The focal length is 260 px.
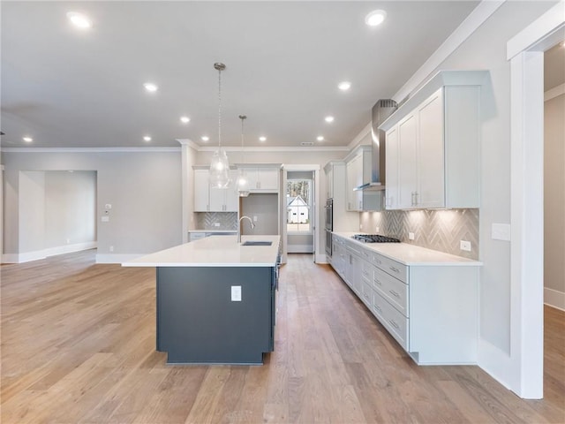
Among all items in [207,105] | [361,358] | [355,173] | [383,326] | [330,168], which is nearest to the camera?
[361,358]

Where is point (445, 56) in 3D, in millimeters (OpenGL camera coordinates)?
(1623, 1544, -2609)

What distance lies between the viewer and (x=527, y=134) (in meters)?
1.77

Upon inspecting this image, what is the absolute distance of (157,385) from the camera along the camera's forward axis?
1.99 metres

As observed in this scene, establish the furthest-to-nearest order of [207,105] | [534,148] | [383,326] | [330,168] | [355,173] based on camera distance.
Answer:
[330,168]
[355,173]
[207,105]
[383,326]
[534,148]

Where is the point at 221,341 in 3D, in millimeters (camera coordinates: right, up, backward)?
(-532, -1122, -2271)

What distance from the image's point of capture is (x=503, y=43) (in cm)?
196

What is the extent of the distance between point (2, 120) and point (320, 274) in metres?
6.64

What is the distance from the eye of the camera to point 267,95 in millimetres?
3727

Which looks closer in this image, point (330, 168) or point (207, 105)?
point (207, 105)

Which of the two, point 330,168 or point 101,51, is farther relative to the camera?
point 330,168

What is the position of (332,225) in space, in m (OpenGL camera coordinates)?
(1.11, -0.30, -5.82)

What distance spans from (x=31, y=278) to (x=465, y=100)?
295 inches

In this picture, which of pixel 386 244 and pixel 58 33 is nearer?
pixel 58 33

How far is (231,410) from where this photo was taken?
5.67 feet

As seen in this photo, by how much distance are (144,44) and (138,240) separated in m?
5.40

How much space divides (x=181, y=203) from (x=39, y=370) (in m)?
4.85

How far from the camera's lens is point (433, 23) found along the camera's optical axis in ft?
7.48

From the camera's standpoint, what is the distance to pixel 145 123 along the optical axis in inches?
193

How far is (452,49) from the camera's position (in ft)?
8.20

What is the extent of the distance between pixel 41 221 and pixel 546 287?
11.0m

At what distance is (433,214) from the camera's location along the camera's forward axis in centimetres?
291

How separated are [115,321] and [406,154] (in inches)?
154
